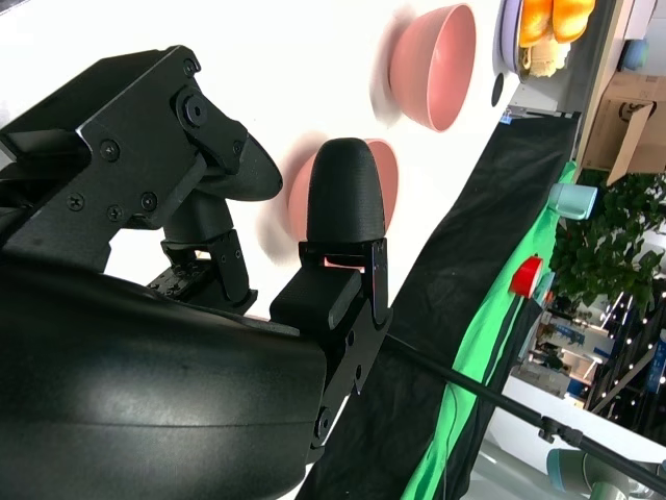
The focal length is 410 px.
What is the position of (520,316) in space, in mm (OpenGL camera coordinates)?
(559, -191, -1236)

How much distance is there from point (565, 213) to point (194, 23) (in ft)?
3.093

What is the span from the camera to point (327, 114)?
0.359 meters

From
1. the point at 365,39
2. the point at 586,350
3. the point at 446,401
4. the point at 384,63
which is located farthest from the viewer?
the point at 586,350

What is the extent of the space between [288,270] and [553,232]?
921mm

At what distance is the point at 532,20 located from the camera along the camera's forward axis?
0.575 metres

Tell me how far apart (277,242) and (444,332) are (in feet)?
2.033

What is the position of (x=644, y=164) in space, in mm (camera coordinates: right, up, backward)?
(1287, 370, -1689)

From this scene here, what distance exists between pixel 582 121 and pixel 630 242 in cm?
186.3

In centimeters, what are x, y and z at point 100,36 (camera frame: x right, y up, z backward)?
(-11.4, 10.4, -19.6)

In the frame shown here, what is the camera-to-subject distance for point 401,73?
1.240ft

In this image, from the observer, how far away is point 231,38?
0.841 feet

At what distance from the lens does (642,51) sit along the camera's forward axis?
1654 millimetres

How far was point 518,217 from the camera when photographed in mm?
901

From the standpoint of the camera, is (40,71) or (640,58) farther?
(640,58)

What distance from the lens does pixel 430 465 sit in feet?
2.600

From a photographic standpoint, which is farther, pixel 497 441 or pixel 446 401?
pixel 497 441

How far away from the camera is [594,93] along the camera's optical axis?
1.559 metres

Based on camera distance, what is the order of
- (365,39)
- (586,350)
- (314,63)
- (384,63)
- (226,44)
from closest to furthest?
(226,44), (314,63), (365,39), (384,63), (586,350)

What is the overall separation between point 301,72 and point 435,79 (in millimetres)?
190

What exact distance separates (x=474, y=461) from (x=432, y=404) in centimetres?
47.8

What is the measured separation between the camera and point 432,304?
2.992ft

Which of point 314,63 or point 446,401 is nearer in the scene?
point 314,63
